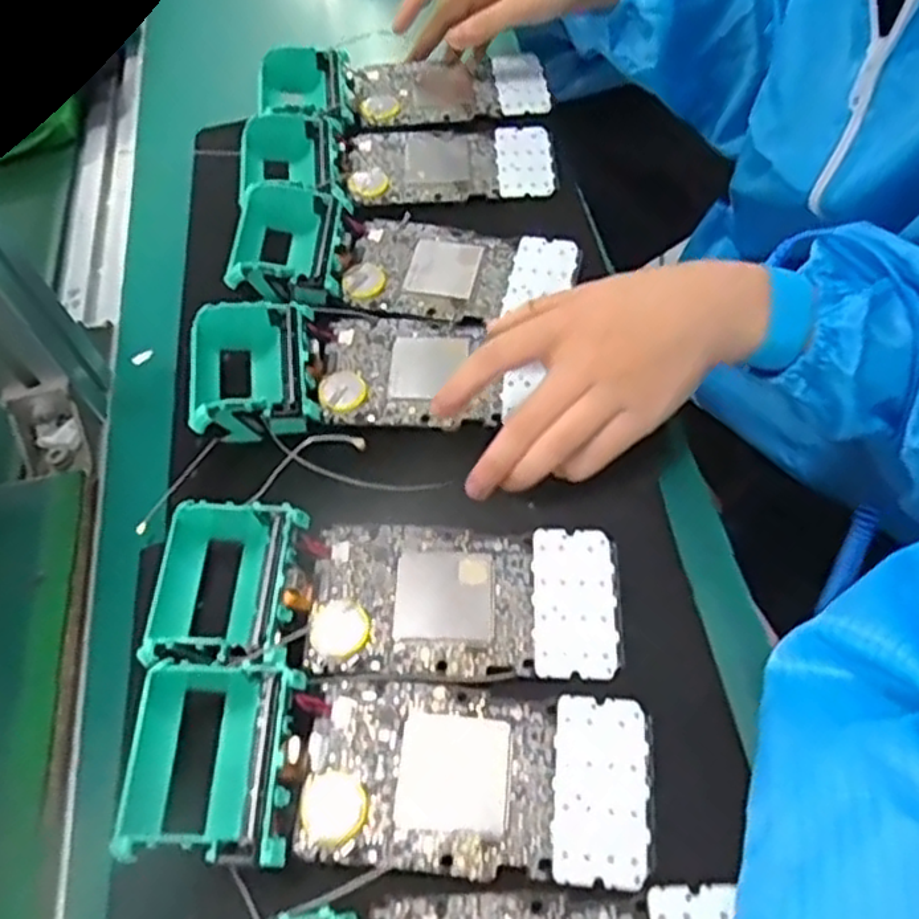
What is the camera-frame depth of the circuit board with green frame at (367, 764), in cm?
31.9
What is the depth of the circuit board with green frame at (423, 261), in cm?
47.8
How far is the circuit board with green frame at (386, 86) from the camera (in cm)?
57.4
